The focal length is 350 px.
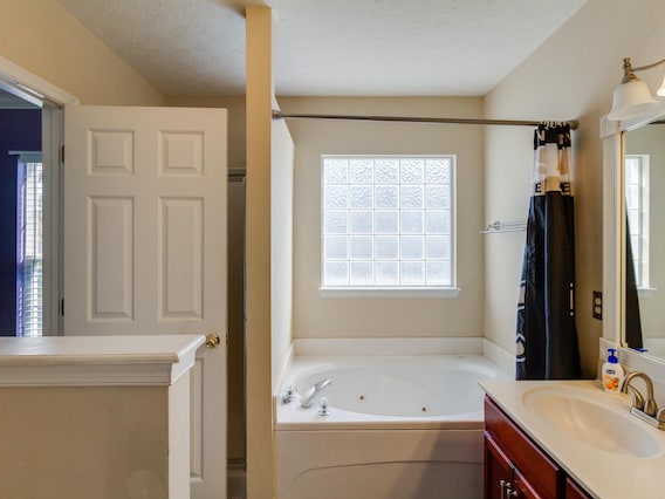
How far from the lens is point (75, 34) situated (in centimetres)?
167

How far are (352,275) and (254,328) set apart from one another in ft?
3.84

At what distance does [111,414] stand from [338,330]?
195 cm

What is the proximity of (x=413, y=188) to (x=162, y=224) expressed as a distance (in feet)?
5.77

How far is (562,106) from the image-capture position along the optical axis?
1.75 meters

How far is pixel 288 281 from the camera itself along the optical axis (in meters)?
2.35

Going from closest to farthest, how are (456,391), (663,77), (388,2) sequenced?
(663,77)
(388,2)
(456,391)

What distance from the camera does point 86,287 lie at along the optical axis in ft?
5.42

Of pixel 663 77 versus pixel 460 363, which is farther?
pixel 460 363

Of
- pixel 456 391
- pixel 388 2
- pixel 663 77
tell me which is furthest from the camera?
pixel 456 391

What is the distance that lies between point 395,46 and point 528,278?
141 cm

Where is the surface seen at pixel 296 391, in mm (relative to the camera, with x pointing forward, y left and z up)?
(2027, 209, -828)

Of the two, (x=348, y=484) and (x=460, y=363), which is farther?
(x=460, y=363)

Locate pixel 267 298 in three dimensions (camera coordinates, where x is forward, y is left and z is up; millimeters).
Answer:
(1613, 302, -225)

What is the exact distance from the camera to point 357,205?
264 cm

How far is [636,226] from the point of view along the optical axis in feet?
4.34

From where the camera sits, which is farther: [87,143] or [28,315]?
[28,315]

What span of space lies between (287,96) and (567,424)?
248 centimetres

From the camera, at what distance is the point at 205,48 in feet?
6.27

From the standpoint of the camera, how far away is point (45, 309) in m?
1.64

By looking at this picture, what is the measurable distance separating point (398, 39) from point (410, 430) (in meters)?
2.00

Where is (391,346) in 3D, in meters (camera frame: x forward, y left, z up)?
(2.58, -0.44, -0.71)

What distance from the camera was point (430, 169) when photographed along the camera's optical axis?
2.64 meters
